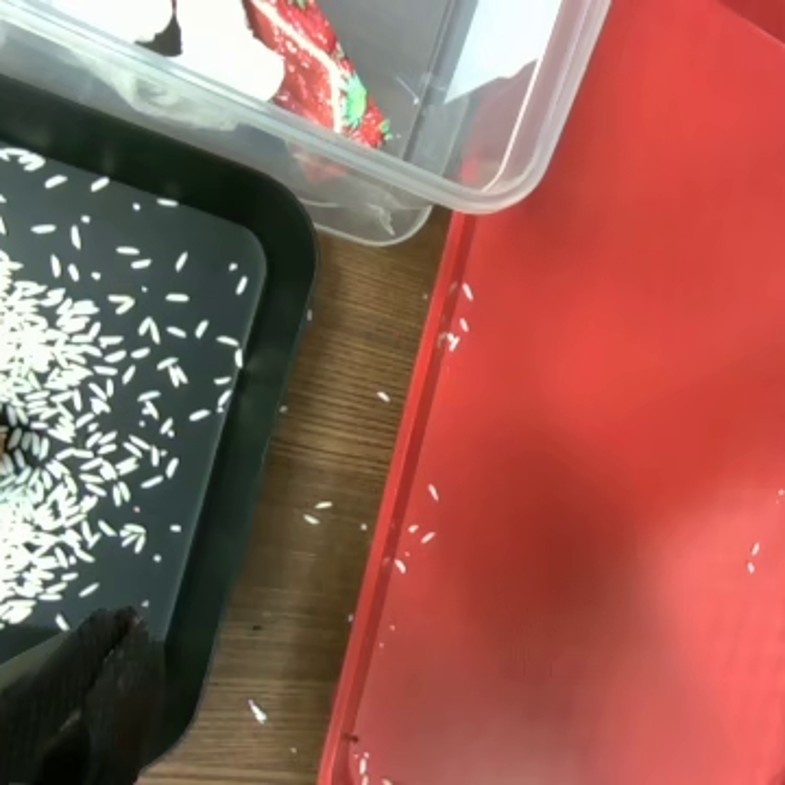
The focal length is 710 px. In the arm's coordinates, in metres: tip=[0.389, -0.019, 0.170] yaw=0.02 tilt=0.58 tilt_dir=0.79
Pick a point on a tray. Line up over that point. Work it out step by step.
Tray: pixel (687, 317)
Where the gripper would land: (283, 454)
Offset right in the image ≈ 0.183 m
Offset up in the image ≈ 0.055 m
Image right, in the arm's axes = (cos(yaw), sin(yaw)) = (cos(0.02), sin(0.02)) = (1.000, 0.020)
Image up, in the arm's axes = (-sin(yaw), cos(yaw)) = (-0.020, 1.000)
Move = offset right * image right + offset up * image up = 0.183 * (1.000, 0.020) + 0.055 * (-0.020, 1.000) = (0.182, 0.059) m
Goal = tip + move = (0.389, -0.019) + (0.182, 0.059) = (0.571, 0.040) m
Length of the move = sqrt(0.182^2 + 0.059^2) = 0.191 m
Lined up before moving (within 0.02 m)? 0.191 >= 0.02, so no
